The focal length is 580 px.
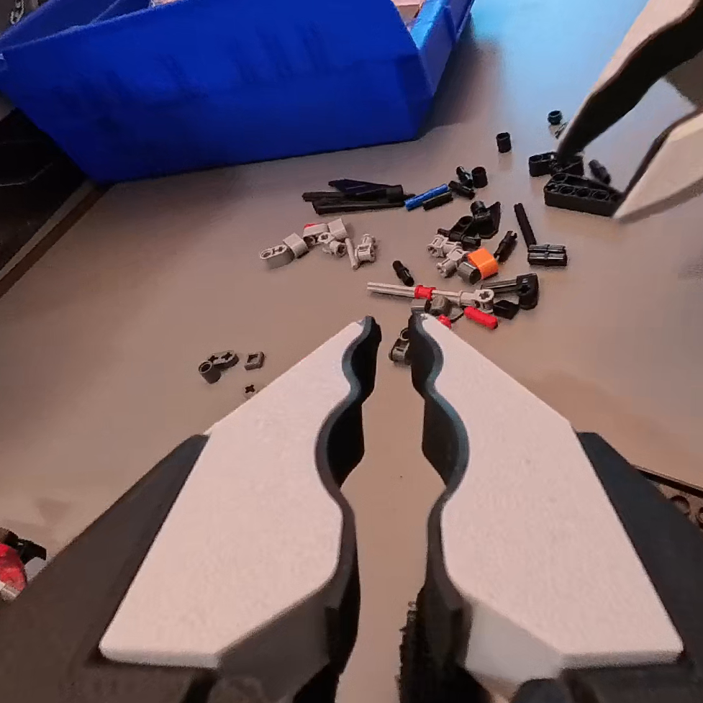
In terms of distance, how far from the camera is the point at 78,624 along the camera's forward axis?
0.067m

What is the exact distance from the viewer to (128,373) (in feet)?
0.986

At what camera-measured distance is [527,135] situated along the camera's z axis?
1.045 feet

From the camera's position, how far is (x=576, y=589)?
6.6 centimetres

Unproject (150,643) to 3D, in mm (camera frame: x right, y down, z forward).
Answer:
(-22, 33, 64)

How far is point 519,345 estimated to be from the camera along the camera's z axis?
225 mm

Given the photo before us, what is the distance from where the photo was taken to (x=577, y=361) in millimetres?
211

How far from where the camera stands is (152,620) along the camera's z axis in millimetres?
67

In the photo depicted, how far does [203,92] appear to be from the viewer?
0.368m

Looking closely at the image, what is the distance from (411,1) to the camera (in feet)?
1.285

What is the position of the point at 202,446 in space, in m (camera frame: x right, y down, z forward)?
(-0.023, 0.016, 0.093)

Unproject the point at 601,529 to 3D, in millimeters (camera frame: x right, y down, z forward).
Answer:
(34, 24, 74)
